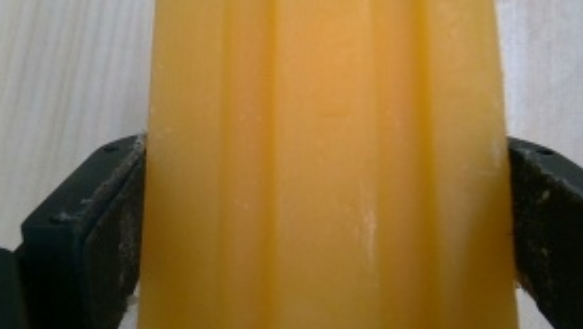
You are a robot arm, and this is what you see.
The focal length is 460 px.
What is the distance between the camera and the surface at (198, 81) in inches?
3.1
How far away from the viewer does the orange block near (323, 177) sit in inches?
3.0
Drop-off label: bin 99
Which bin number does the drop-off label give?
Bin 99
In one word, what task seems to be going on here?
Grasping
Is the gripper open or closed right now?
Closed around an object
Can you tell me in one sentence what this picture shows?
A yellow-orange block with lengthwise grooves sits between two dark gripper fingers, with a pale, wood-like surface behind it.
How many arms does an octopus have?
Eight arms
